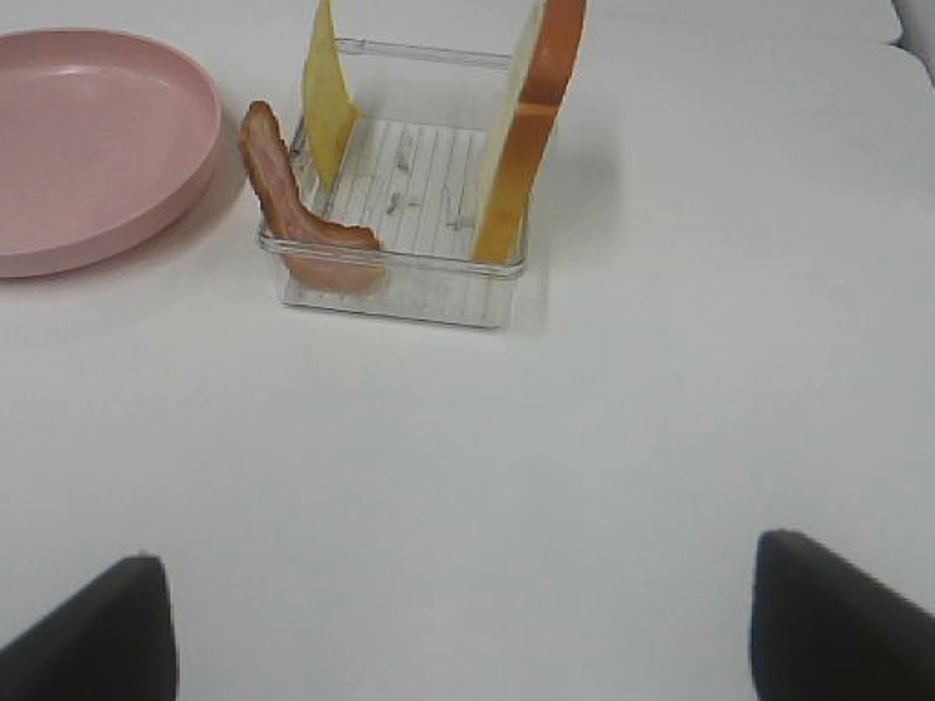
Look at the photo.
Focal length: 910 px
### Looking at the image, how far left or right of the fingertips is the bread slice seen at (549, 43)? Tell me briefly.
My estimate is 5 cm to the right.

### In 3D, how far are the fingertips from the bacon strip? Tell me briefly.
Around 35 cm to the bacon strip.

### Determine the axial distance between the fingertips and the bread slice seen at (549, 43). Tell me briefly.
It's 34 cm.

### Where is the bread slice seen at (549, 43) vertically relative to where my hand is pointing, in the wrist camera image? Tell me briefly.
Target offset 6 cm up.

